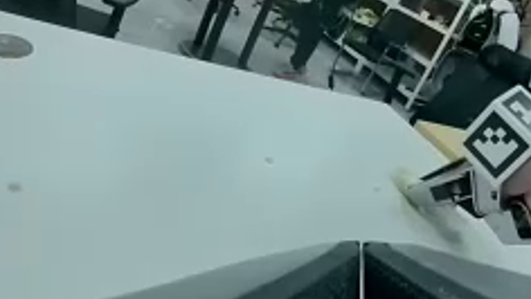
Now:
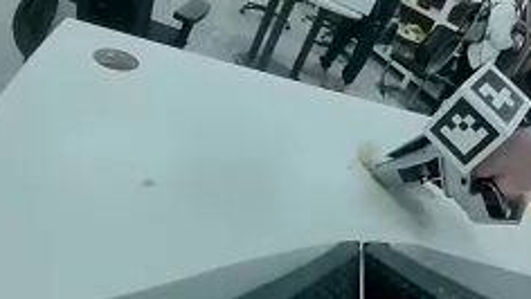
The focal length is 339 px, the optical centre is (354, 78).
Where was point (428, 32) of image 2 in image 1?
[381, 16]
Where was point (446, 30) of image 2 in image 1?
[399, 14]
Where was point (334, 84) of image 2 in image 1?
[283, 71]
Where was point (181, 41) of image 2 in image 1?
[112, 28]
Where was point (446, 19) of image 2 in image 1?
[399, 3]
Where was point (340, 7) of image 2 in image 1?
out of view
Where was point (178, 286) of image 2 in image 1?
on the gripper
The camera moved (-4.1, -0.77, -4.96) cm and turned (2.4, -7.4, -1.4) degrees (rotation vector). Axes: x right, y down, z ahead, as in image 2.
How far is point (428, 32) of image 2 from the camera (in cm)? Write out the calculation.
Same point in image 1: (381, 16)
Lens distortion: small
With the camera's turn undone = (381, 16) rotated by (-2.4, 7.4, 1.4) degrees = (427, 31)
Parallax in x = 427 - 428 = -1 px, too small to triangulate
Depth by eye ≈ 429.3 cm
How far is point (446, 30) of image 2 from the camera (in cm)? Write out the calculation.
Same point in image 1: (399, 14)
Lens distortion: small
With the camera's turn undone = (399, 14) rotated by (-2.4, 7.4, 1.4) degrees = (446, 29)
Parallax in y = 29 - 30 = -1 px, too small to triangulate
Depth by eye ≈ 407.8 cm
